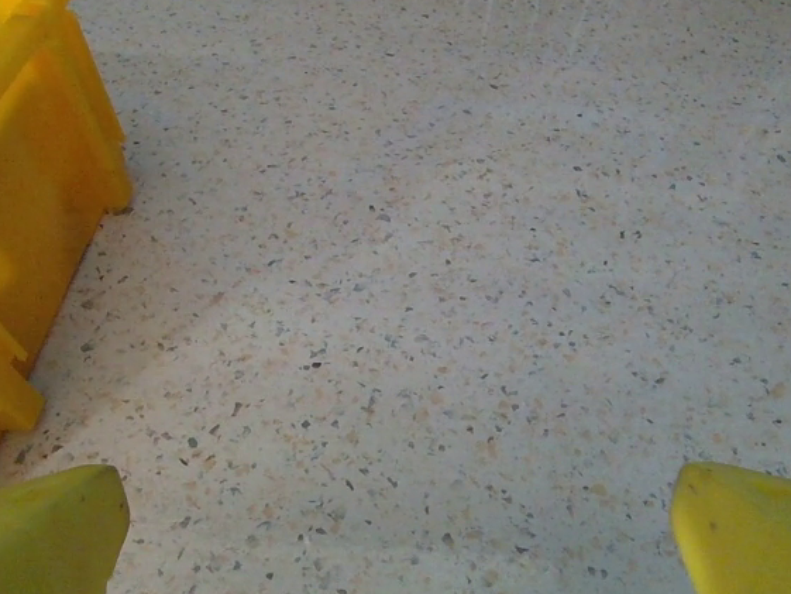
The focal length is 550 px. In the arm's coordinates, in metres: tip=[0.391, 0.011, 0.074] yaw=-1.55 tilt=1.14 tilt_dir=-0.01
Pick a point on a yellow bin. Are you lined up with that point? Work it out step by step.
Yellow bin: at (30, 171)
Spot straight below the gripper: (381, 575)
Offset right in the picture: about -0.105 m
Offset up in the picture: about 0.096 m
Picture right, in the arm's axes = (cos(yaw), sin(yaw)) = (cos(-1.55), sin(-1.55)) = (0.021, -1.000)
Picture up, in the arm's axes = (-sin(yaw), cos(yaw)) = (1.000, 0.021)
Move = offset right * picture right + offset up * picture up = -0.105 * (0.021, -1.000) + 0.096 * (1.000, 0.021) = (0.094, 0.107) m
Goal = tip + move = (0.391, 0.011) + (0.094, 0.107) = (0.485, 0.118) m
Distance to move = sqrt(0.094^2 + 0.107^2) = 0.142 m
Lined up (within 0.02 m)? 0.142 >= 0.02, so no
